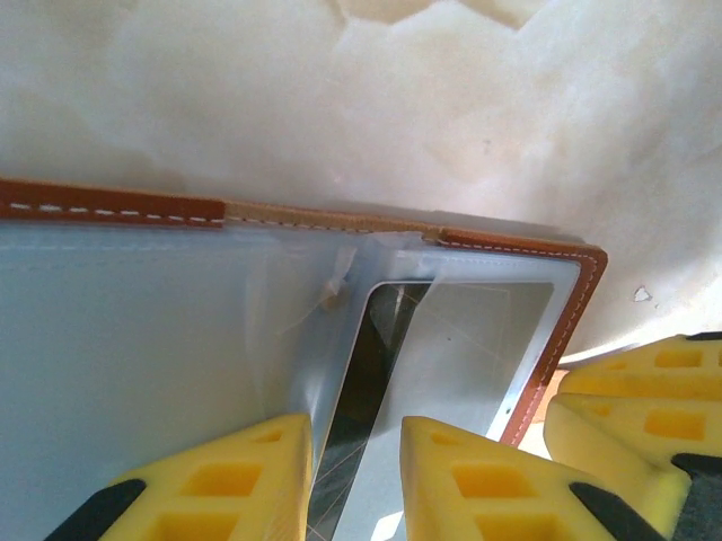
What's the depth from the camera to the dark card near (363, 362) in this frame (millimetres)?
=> about 90mm
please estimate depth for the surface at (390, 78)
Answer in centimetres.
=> about 7.3cm
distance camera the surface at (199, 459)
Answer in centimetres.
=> about 7.0cm
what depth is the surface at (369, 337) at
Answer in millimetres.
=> about 88mm
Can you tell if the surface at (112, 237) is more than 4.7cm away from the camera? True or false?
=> true
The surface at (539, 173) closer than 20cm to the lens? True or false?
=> true
